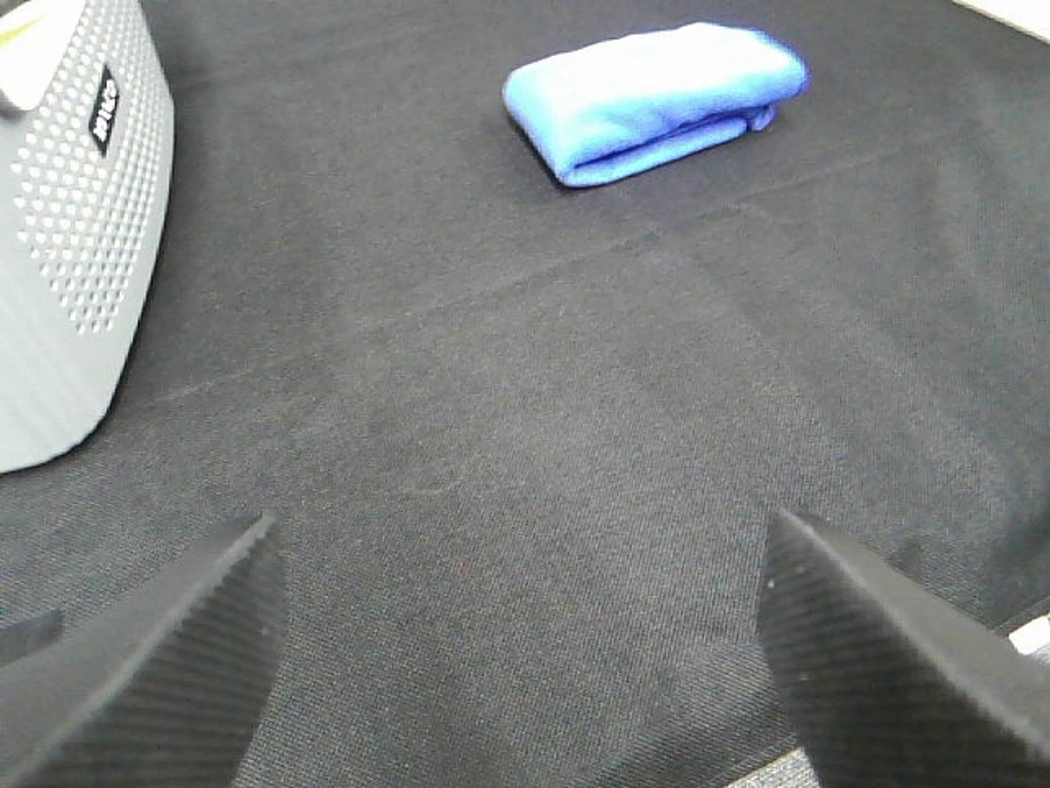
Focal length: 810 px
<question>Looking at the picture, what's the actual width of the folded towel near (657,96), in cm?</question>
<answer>9.2 centimetres</answer>
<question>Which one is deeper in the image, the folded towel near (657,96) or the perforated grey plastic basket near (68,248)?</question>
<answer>The folded towel</answer>
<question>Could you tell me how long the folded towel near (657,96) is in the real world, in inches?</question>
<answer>7.4 inches</answer>
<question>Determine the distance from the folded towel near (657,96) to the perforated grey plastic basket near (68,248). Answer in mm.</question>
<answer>354 millimetres</answer>
